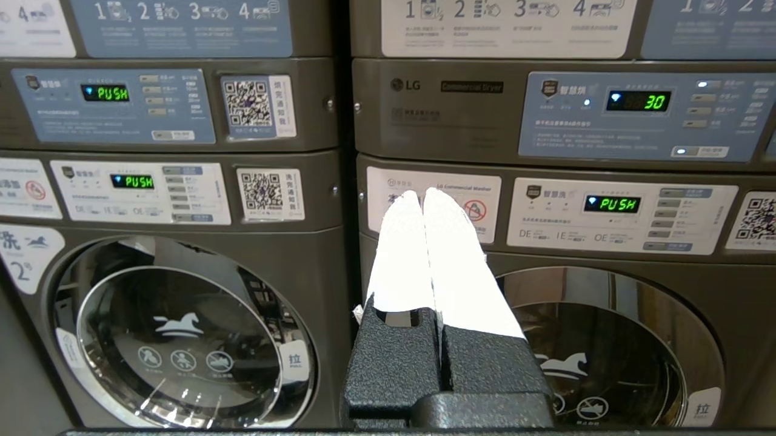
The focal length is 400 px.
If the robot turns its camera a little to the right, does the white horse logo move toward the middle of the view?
no

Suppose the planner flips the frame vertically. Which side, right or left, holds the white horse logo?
left

